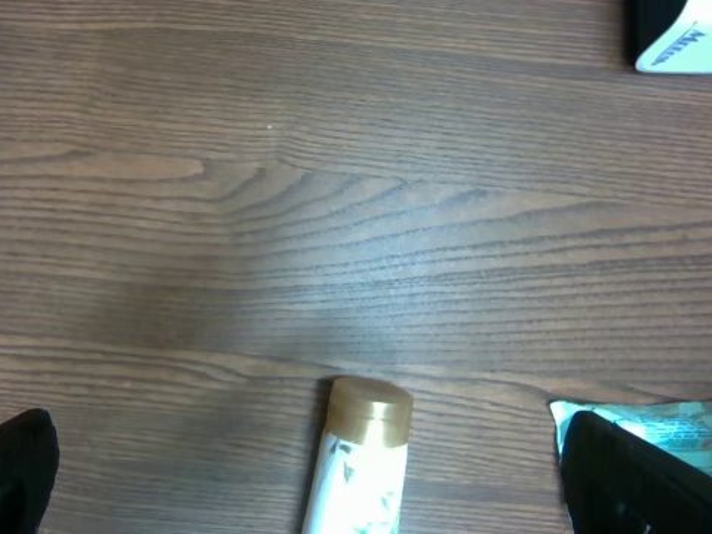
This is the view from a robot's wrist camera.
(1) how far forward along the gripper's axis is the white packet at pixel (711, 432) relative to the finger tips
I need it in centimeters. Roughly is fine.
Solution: Roughly 16 centimeters ahead of the tips.
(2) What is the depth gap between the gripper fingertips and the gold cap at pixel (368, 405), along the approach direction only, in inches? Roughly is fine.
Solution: Around 5 inches to go.
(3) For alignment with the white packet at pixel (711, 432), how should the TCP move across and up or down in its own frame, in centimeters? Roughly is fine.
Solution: To line the gripper up with the white packet at pixel (711, 432) in its own frame, it should move 27 centimeters to the right and 16 centimeters down.
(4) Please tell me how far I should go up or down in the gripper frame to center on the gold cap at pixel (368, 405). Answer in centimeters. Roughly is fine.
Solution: The up/down move of the end effector in its own frame that lines it up with the gold cap at pixel (368, 405) is 11 centimeters down.
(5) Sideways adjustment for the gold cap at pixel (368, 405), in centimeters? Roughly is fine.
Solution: For the gold cap at pixel (368, 405): 4 centimeters to the right.
